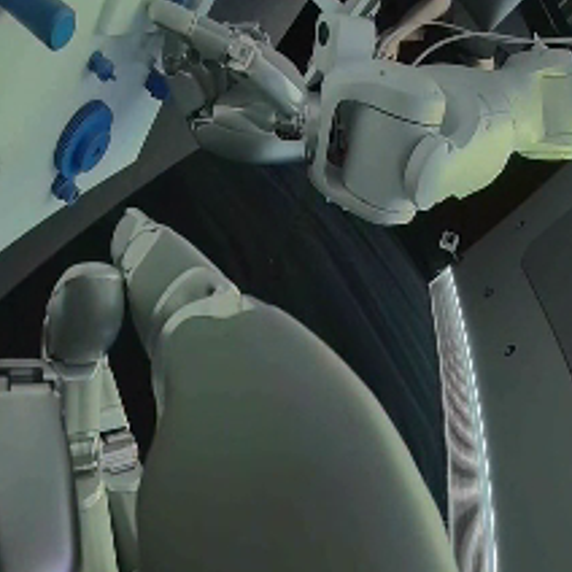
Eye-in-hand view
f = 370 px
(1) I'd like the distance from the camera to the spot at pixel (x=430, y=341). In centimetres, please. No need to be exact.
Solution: Depth: 238 cm.
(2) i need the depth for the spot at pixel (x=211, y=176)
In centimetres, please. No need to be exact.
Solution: The camera is 125 cm from the spot at pixel (x=211, y=176).
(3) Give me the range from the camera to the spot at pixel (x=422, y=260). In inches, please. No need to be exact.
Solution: That's 120 in.
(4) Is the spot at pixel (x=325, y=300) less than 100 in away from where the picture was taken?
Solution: Yes.
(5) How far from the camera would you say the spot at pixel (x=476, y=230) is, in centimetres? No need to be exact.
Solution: 303 cm, roughly.
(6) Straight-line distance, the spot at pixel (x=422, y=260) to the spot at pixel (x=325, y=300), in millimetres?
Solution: Somewhere around 1883 mm.
